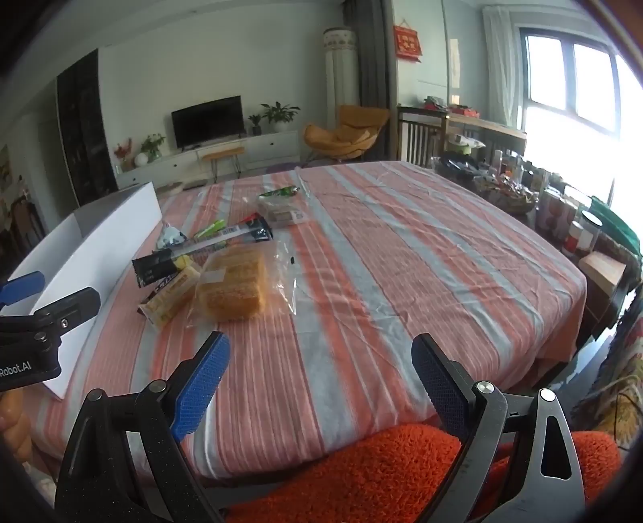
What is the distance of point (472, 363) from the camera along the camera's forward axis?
7.64 inches

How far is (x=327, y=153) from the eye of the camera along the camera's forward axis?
1.977 meters

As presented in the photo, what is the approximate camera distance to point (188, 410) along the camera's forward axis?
6.4 centimetres

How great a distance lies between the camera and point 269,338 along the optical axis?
9.43 inches

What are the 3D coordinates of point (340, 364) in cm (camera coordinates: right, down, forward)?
(2.0, 8.9, 21.2)

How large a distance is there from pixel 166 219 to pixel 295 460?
567 mm

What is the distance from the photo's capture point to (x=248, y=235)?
0.366m

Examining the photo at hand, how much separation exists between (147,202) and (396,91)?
2519 millimetres

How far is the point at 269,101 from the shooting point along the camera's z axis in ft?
8.080

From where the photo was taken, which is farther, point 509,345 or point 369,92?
point 369,92

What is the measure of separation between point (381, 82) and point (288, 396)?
284.5 centimetres

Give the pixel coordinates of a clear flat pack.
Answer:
[282,213]

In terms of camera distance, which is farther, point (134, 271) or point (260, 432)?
point (134, 271)

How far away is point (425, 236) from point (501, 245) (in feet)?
0.491

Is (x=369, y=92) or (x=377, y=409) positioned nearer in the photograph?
(x=377, y=409)

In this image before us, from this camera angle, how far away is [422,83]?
1.959m

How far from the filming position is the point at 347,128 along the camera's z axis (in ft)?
7.306

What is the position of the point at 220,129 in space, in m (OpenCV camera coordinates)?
(-1.169, -1.625, 2.475)
